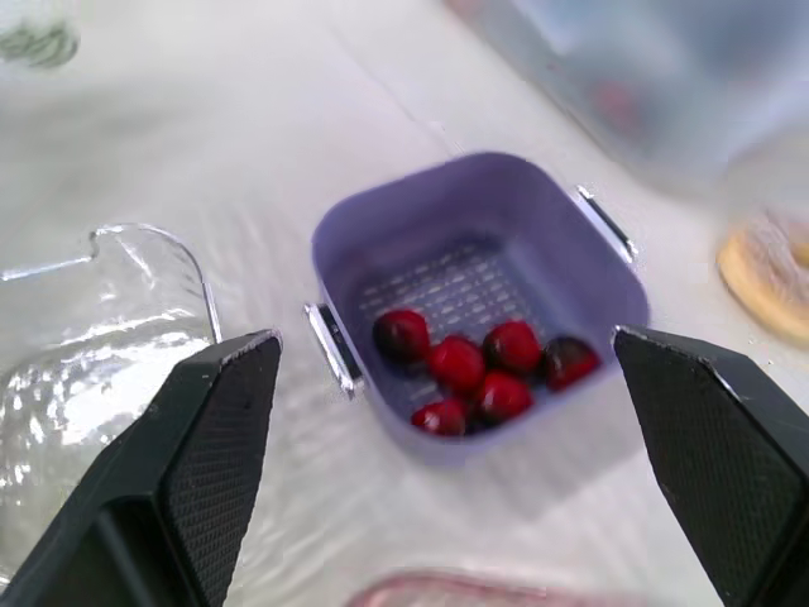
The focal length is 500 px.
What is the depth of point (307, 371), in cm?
27.1
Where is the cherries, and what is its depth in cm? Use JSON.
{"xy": [473, 367], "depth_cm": 26.4}
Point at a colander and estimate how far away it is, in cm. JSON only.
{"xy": [492, 201], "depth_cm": 31.6}
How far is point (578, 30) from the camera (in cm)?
33.3
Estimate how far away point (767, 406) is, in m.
0.065
